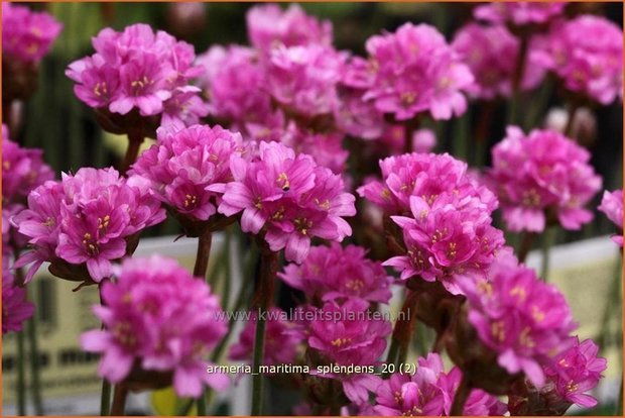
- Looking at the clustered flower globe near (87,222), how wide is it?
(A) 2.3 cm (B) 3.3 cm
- A
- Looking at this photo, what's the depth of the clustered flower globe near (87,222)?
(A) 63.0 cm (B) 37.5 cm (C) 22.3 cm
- C
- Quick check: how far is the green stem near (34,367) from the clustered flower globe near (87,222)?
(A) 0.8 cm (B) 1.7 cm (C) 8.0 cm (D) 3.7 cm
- C
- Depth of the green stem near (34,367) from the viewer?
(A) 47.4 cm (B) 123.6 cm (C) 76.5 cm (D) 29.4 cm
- D
